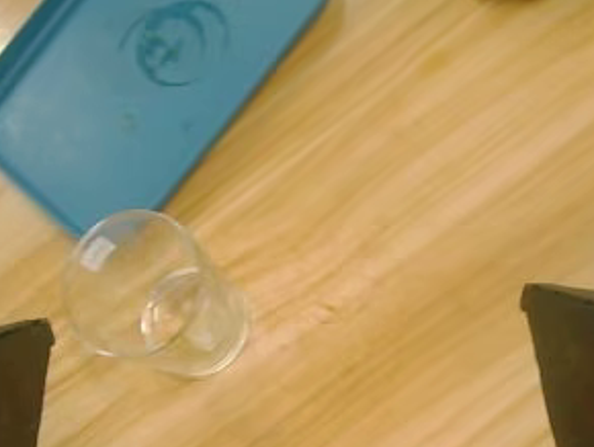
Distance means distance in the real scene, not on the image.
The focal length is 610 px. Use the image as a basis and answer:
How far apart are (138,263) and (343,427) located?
0.536 ft

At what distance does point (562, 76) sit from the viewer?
0.36 metres

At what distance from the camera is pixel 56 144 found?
424 millimetres

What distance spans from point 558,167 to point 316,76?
150 millimetres

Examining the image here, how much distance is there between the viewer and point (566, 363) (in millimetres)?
105

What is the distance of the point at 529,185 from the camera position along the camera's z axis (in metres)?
0.34

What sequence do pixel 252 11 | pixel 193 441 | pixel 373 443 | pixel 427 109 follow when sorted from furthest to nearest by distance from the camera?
pixel 252 11
pixel 427 109
pixel 193 441
pixel 373 443

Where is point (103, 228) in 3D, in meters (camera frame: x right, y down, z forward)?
(-0.094, 0.003, 0.300)

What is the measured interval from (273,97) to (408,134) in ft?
0.29

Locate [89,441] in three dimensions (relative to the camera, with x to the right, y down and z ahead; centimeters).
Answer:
(-12.6, 12.9, 34.6)

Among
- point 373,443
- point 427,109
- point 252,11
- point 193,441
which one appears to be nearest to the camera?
point 373,443

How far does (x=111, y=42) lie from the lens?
441 millimetres

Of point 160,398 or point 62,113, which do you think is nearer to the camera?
point 160,398

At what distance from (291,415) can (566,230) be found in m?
0.17

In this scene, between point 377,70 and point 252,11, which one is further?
point 252,11

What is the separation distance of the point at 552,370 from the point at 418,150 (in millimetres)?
262

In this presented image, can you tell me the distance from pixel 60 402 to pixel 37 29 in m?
0.26

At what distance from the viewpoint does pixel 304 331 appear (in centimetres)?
34.1

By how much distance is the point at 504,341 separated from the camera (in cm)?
31.3

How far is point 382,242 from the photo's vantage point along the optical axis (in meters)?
0.35

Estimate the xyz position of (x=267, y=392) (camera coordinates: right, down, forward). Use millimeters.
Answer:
(-17, 94, 332)

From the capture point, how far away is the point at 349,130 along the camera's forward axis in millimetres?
378
